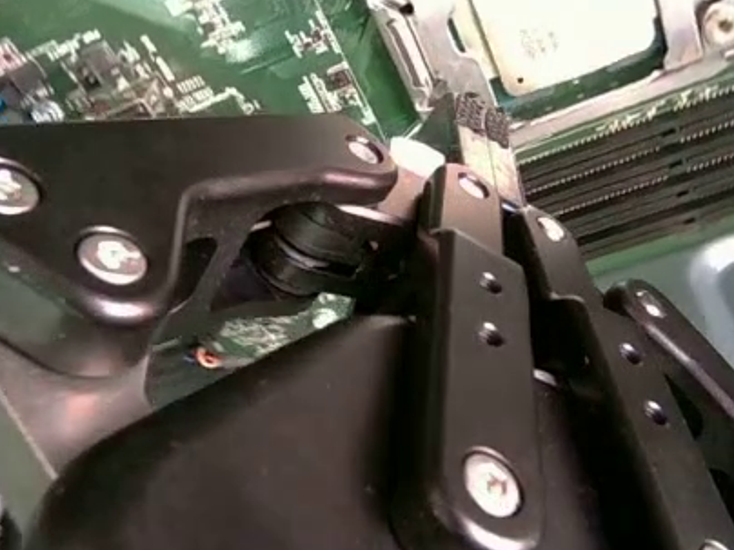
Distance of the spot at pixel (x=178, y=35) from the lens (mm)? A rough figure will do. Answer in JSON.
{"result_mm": 185}
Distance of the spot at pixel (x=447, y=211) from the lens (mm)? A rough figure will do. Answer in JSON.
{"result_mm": 115}
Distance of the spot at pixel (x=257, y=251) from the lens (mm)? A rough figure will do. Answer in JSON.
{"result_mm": 116}
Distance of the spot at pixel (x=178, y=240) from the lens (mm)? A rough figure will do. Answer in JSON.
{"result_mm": 82}
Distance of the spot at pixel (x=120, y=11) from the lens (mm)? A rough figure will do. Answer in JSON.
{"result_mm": 183}
